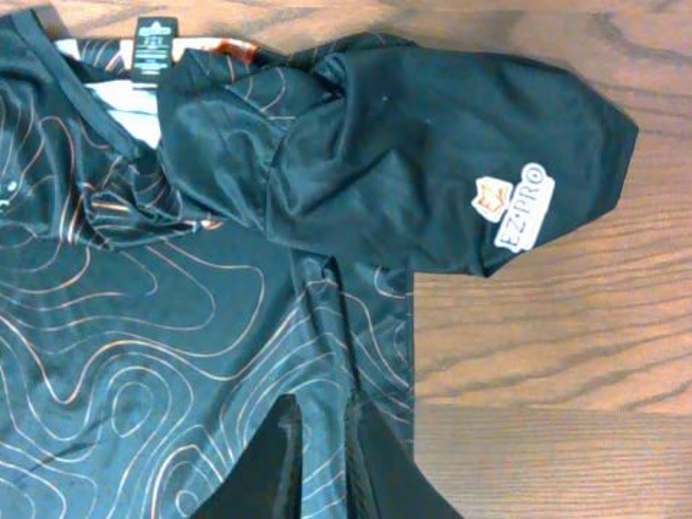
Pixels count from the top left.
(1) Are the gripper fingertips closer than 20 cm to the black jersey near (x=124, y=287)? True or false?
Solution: false
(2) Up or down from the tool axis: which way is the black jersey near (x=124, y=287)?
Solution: down
